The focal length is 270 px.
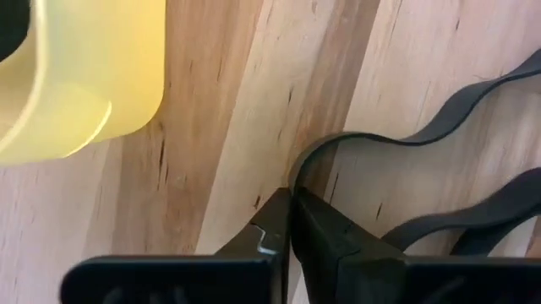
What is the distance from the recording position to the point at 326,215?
7.9cm

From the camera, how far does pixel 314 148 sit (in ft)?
0.344

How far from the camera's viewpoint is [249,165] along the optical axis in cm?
11.0

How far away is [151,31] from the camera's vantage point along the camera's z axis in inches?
3.68

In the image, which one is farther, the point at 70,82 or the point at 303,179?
the point at 303,179

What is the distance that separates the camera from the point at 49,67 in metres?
0.051

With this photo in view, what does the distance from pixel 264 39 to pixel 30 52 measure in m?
0.089

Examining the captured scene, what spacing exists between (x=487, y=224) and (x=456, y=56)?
0.066 meters

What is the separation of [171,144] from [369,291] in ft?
0.291

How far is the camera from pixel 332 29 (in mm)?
106

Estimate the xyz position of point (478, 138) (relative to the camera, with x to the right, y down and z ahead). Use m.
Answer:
(0.082, -0.007, 0.107)

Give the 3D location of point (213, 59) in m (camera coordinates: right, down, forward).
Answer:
(-0.023, -0.037, 0.106)

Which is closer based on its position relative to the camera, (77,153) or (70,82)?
(70,82)

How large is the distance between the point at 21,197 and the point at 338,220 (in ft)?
0.405

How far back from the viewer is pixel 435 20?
0.350 ft

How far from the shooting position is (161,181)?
0.359 ft

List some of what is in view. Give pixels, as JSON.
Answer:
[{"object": "black rubber band", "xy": [406, 143]}]
